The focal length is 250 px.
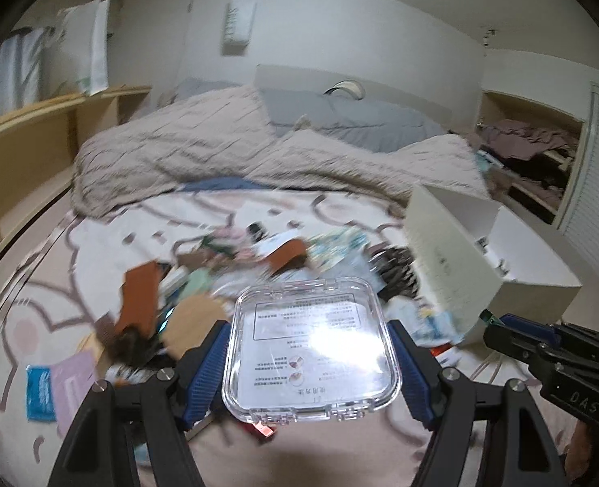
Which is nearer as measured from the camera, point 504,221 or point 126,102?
point 504,221

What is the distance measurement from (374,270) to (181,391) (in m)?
0.297

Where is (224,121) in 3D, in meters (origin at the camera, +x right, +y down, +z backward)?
(-0.232, -0.381, -0.686)

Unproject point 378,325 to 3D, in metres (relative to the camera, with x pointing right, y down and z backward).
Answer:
(0.035, 0.036, -0.102)

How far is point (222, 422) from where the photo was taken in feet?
0.562

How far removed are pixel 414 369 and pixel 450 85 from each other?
1682 millimetres

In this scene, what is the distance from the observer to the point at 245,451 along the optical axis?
151mm

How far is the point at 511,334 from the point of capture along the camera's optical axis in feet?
0.361

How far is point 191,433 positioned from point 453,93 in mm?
1793

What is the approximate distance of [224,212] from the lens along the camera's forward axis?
0.481 m

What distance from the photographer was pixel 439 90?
110.9 centimetres

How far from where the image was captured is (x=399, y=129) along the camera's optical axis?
90.0 centimetres

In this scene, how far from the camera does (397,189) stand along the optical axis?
54.6 cm

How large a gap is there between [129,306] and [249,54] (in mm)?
1246

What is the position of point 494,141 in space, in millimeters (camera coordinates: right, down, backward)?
(1181, -655, -1086)

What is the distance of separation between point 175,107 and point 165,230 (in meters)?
0.522

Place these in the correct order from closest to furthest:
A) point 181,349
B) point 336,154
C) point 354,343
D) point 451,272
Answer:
point 354,343 → point 181,349 → point 451,272 → point 336,154

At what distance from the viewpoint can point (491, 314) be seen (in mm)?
217

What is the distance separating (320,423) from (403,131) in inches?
41.07

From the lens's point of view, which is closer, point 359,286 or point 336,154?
point 359,286

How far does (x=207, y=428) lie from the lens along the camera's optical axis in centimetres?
16.2

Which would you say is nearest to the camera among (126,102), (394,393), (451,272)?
(394,393)

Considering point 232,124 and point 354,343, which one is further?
point 232,124
